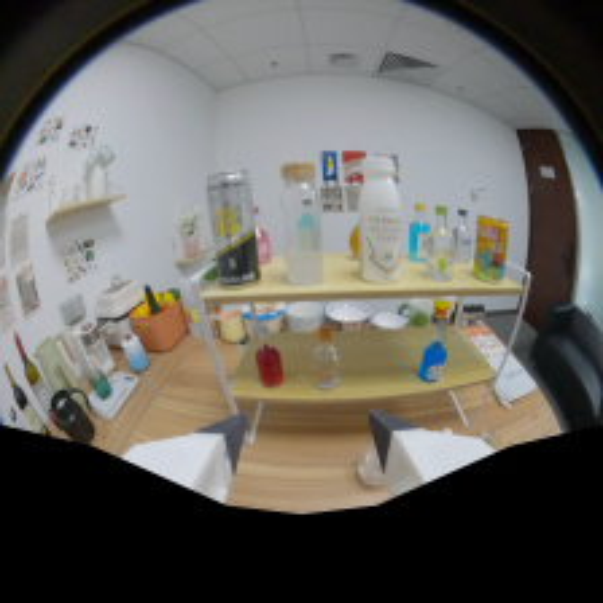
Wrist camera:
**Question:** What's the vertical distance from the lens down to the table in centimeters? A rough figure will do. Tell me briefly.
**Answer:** The camera is 42 centimeters above the table.

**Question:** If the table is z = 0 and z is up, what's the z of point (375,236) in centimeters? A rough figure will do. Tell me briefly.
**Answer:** Relative to the table, the height of point (375,236) is 39 centimeters.

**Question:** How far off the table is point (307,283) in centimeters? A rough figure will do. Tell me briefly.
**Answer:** Point (307,283) is 33 centimeters above the table.

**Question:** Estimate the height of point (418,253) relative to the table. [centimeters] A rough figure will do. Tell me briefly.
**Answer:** Measured up from the table, point (418,253) is at 35 centimeters.

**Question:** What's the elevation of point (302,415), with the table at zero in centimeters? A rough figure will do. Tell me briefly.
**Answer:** Point (302,415) is 0 centimeters above the table.

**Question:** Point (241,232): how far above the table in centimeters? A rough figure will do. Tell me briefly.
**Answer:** Measured up from the table, point (241,232) is at 40 centimeters.

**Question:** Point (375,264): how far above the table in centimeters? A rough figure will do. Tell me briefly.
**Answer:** Point (375,264) is 35 centimeters above the table.

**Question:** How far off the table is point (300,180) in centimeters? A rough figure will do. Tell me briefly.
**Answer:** Point (300,180) is 45 centimeters above the table.

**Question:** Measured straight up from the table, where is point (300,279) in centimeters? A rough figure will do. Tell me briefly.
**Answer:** Measured up from the table, point (300,279) is at 34 centimeters.

